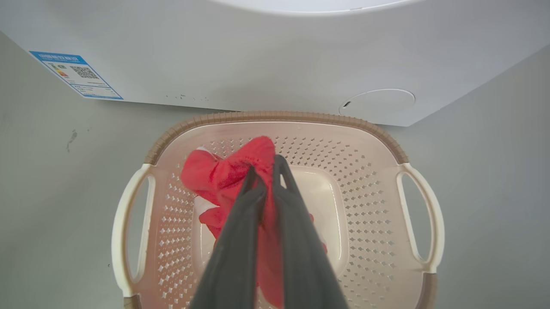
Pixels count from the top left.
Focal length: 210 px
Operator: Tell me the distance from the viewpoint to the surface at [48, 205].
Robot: 31.8 centimeters
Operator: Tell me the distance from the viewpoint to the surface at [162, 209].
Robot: 24.0 centimeters
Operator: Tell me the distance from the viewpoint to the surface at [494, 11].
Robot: 17.7 centimeters
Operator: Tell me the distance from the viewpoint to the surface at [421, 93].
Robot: 30.4 centimeters
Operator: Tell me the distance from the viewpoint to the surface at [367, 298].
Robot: 24.2 centimeters
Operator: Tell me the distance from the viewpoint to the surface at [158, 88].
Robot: 32.0 centimeters
